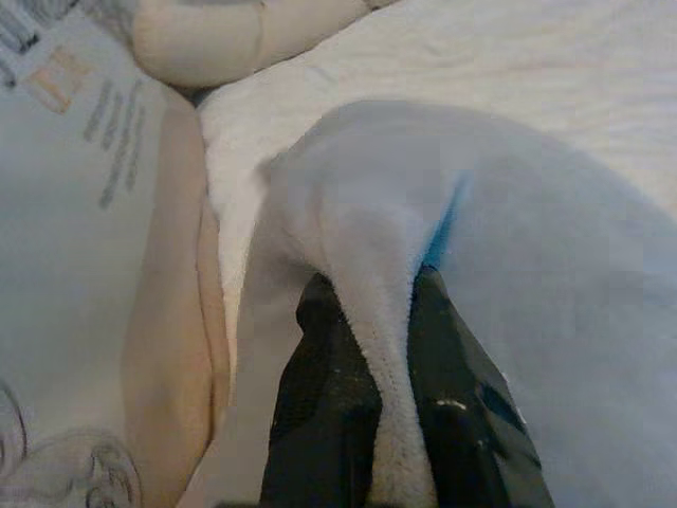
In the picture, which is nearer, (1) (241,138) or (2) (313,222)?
(2) (313,222)

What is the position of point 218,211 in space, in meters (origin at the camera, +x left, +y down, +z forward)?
(0.175, -0.063, 0.612)

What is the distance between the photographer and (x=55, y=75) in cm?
50.7

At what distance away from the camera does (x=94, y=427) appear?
0.867 ft

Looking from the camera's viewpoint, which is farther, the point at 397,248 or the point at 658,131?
the point at 658,131

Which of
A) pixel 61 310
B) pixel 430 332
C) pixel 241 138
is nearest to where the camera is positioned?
pixel 430 332

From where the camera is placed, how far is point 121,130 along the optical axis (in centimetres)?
57.6

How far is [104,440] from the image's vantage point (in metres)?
0.263

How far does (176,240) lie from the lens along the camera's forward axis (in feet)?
1.716

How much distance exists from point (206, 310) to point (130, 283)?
81 mm

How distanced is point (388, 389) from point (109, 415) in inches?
11.15

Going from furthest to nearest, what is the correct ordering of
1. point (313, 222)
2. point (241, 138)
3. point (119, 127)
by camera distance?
point (241, 138), point (119, 127), point (313, 222)

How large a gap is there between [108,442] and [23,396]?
5.6cm

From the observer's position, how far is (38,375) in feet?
0.837

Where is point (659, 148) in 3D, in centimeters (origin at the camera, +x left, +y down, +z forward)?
(-29.1, -9.9, 39.8)

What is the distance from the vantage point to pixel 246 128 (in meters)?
0.793

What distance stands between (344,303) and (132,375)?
0.309 meters

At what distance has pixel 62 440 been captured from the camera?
24.2cm

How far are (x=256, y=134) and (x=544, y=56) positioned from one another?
463mm

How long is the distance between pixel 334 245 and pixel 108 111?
2.033 ft

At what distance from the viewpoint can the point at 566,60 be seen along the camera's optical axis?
1.882ft

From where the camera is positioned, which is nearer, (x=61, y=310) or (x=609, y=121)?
(x=61, y=310)

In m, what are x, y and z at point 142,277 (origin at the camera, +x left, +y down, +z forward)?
(0.192, 0.021, 0.417)
